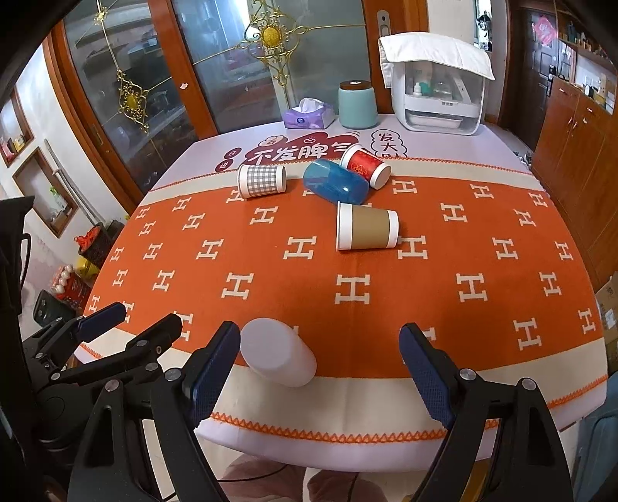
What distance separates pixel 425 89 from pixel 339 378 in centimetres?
68.8

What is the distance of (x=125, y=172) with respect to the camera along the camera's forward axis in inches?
37.29

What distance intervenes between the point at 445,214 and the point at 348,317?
0.26m

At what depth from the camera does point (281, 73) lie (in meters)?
0.61

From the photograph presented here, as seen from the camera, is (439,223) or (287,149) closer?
(439,223)

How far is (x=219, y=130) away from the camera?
798mm

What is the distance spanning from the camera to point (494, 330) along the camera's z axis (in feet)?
0.82

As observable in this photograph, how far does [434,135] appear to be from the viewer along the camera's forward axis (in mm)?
551

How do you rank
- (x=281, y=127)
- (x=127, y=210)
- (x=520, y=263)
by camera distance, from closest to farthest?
(x=520, y=263) → (x=281, y=127) → (x=127, y=210)

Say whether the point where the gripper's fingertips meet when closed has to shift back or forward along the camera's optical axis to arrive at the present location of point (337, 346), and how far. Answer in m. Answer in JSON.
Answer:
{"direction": "forward", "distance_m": 0.154}

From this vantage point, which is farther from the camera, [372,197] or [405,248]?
[372,197]

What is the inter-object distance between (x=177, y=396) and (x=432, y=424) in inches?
10.52

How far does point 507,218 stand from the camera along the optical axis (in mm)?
348

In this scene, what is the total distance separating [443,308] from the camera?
11.20 inches

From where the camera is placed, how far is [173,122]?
143.2 centimetres

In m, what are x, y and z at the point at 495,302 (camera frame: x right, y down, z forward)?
(0.256, 0.055, 0.270)

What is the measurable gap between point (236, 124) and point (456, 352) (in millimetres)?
994

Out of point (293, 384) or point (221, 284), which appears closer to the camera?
point (293, 384)

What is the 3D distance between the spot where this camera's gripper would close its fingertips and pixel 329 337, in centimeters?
17.2

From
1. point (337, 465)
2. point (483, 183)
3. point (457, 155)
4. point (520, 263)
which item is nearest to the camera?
point (337, 465)

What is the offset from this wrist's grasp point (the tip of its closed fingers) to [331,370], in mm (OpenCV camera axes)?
(14, 90, 138)

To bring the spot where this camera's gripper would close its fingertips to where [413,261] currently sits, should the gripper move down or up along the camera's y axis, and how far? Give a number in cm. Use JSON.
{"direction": "up", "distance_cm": 4.2}

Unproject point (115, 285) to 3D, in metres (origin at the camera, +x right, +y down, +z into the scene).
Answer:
(-0.489, 0.049, 0.412)

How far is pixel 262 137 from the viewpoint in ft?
2.20

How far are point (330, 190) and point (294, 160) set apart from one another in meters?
0.21

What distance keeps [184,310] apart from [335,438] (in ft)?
0.99

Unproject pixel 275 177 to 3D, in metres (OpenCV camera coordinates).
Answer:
(-0.084, -0.168, 0.430)
